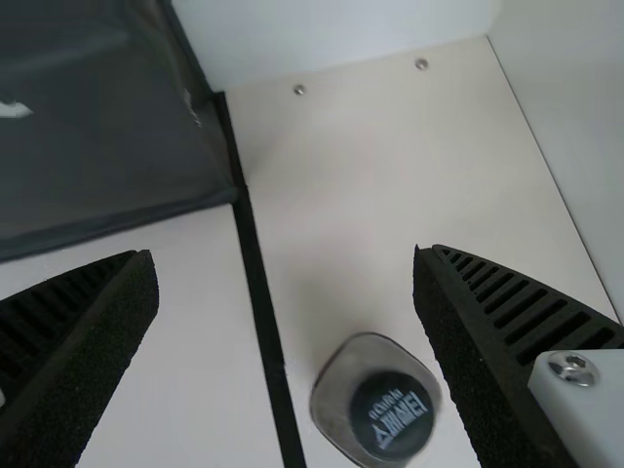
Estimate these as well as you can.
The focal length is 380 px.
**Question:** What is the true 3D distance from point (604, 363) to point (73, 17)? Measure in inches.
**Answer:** 8.4 inches.

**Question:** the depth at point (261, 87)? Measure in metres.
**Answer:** 0.417 metres.

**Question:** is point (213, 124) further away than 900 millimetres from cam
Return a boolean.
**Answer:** False

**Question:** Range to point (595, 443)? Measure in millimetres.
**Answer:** 53 millimetres.

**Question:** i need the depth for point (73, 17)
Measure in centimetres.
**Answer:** 16.3 centimetres.

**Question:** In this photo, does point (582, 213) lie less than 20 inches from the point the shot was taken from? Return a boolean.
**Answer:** True

